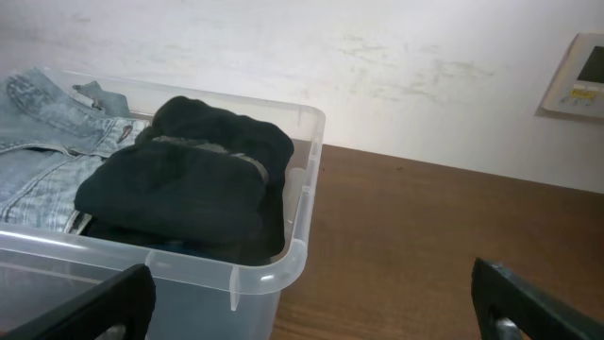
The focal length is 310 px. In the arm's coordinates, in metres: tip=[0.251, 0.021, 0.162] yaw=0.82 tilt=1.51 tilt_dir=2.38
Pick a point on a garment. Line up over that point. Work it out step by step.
Garment: pixel (59, 141)
Where the gripper would land: below the image
Error right in the image ≈ -0.232 m
Error up in the image ≈ 0.210 m
Image right, in the arm's axes = (cos(yaw), sin(yaw)) = (cos(0.82), sin(0.82)) = (0.682, 0.731)
Image up, in the arm's axes = (-sin(yaw), cos(yaw)) = (-0.731, 0.682)
Move = error right × image right + error up × image up = -0.232 × (0.682, 0.731) + 0.210 × (-0.731, 0.682) = (-0.312, -0.026) m
Target = tip + move = (0.251, 0.021) + (-0.312, -0.026) = (-0.061, -0.005) m
Length of the move = √((-0.312)² + (-0.026)²) = 0.313 m
Lined up before the move (within 0.02 m)? 0.313 ≥ 0.02, so no
